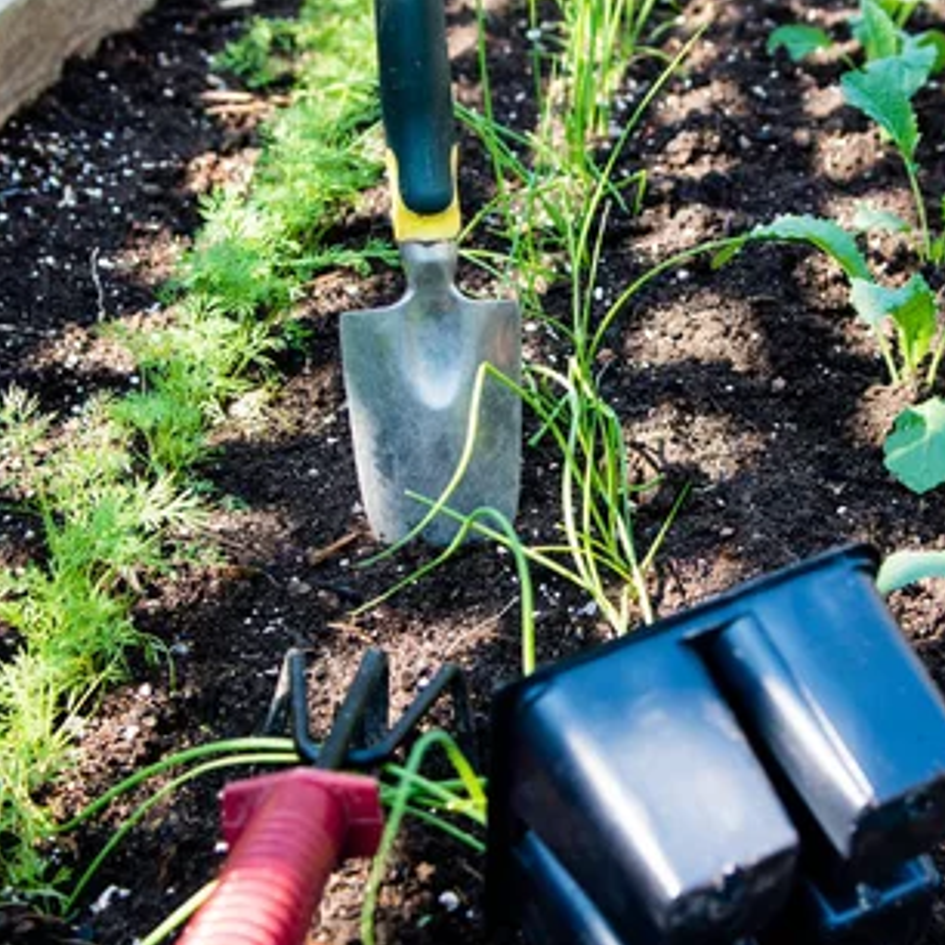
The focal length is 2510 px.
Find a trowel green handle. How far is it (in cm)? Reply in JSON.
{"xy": [415, 63], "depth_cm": 94.4}
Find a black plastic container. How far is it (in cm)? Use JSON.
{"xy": [730, 789], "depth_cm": 75.8}
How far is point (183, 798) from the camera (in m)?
0.901
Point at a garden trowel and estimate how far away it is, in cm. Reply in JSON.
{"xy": [433, 325], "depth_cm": 100.4}
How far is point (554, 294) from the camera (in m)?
1.182
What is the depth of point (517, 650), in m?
0.969
